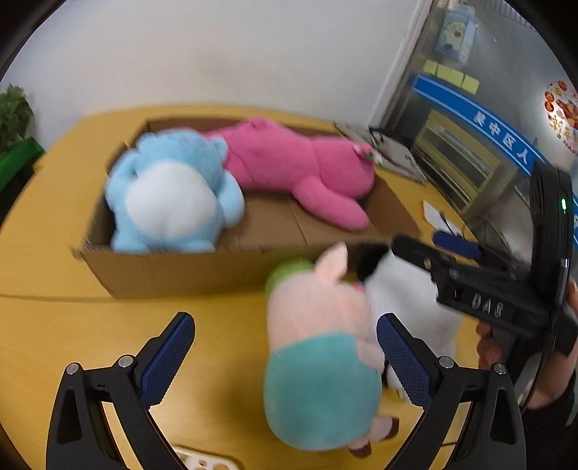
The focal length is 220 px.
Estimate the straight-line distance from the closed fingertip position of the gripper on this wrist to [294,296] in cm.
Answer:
6.0

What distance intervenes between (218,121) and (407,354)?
1.560 feet

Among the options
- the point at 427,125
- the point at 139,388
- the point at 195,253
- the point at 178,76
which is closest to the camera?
the point at 139,388

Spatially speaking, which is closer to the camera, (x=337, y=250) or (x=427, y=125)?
(x=337, y=250)

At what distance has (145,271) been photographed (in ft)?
0.586

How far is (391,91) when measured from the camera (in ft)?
2.577

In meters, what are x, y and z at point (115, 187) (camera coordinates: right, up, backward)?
(-0.204, 0.073, -0.200)

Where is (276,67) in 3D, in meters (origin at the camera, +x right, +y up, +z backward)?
(-0.037, 0.694, -0.642)

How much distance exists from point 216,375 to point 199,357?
25 millimetres

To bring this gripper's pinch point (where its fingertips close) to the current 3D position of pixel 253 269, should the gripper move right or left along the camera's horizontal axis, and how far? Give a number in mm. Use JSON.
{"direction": "left", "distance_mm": 33}

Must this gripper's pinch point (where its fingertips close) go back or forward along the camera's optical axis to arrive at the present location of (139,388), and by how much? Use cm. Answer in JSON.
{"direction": "back", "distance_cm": 7.7}

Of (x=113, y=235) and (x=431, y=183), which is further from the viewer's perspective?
(x=431, y=183)

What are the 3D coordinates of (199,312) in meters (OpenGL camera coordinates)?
(-0.095, -0.071, -0.227)

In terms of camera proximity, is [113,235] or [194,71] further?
[194,71]

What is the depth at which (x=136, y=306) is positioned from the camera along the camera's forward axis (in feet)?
0.673

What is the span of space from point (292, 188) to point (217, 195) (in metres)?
0.135

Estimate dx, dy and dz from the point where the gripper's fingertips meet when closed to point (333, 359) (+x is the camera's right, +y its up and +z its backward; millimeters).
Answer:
(34, -44, -11)

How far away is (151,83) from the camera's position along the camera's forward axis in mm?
538

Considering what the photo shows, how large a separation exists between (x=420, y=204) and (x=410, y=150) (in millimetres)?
489

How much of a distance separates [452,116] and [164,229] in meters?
1.065

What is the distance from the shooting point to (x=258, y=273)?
23.8 cm

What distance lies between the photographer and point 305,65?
2.150 feet

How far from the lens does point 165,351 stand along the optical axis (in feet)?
0.246

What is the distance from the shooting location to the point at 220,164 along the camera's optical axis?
0.263 m

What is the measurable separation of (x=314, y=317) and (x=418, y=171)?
2.617 feet

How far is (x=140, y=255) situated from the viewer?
0.521ft

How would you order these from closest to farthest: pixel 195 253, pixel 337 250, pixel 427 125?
pixel 195 253 < pixel 337 250 < pixel 427 125
